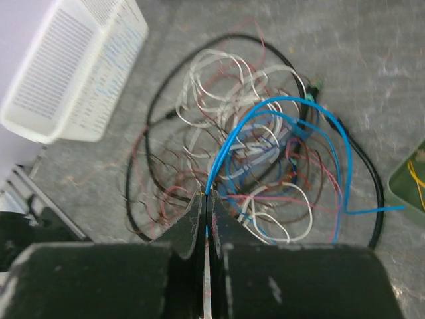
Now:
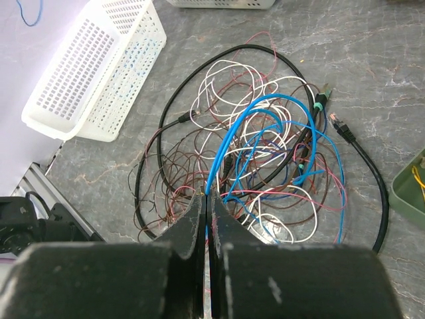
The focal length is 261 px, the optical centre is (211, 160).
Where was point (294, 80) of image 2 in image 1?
[284, 71]
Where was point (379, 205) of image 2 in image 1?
[374, 200]
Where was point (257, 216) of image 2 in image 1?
[251, 215]
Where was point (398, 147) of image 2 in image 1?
[392, 139]
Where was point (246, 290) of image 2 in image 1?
on the gripper
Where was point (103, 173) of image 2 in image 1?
[90, 174]
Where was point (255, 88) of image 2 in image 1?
[244, 81]
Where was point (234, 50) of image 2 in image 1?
[219, 39]
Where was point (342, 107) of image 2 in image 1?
[334, 98]
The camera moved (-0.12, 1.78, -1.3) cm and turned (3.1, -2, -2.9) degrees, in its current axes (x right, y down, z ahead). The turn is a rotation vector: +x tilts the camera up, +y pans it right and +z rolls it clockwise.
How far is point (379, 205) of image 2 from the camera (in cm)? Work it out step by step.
Same point in image 1: (374, 200)
Lens distortion: small
Without the rotation = (374, 200) rotated by (-3.1, 2, 2.9) degrees = (386, 224)
Shift in y = 224 - 205 = 19 px
Pixels from centre = 224 - 160 = 64 px
Depth = (focal length * move down - pixels from centre * move ahead) / shift = (261 * 1.78 - 64 * (-1.3)) / 19 = (464.58 - (-83.2)) / 19 = 547.78 / 19 = 28.8 cm
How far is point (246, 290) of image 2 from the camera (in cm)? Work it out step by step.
Same point in image 1: it moves with the camera, so can't triangulate
Estimated depth: about 3.1 cm
